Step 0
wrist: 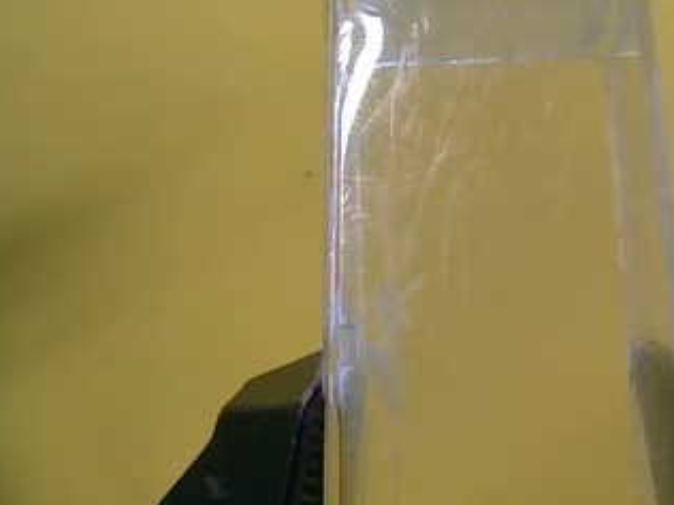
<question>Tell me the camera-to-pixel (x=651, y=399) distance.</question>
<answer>8.6 cm</answer>
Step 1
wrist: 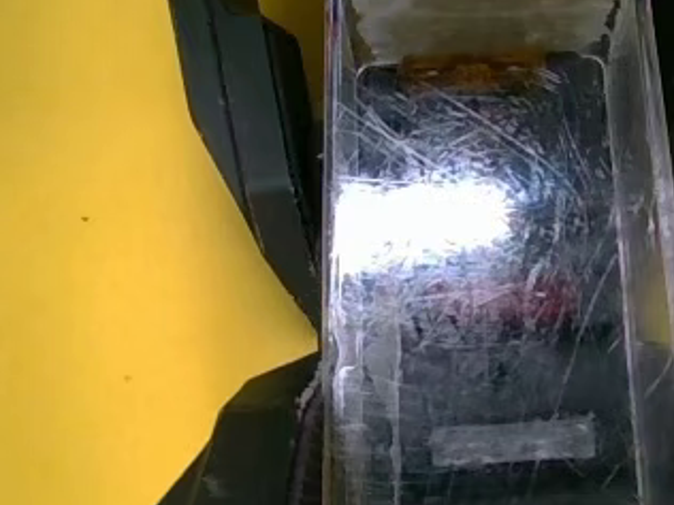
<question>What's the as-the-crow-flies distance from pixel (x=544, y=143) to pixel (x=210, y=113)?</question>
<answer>5.1 cm</answer>
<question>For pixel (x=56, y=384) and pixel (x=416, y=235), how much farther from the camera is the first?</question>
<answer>4.5 cm</answer>
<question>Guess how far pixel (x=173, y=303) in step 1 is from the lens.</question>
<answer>14.0 cm</answer>
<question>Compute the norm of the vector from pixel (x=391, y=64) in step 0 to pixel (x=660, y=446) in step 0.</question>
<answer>5.5 cm</answer>
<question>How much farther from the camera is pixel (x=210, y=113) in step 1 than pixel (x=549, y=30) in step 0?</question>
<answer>2.1 cm</answer>
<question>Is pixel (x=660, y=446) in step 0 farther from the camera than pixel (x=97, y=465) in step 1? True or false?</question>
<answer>false</answer>
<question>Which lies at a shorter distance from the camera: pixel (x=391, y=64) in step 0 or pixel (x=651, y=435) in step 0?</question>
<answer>pixel (x=651, y=435) in step 0</answer>
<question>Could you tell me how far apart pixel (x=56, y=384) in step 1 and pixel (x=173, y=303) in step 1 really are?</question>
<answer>2.3 cm</answer>
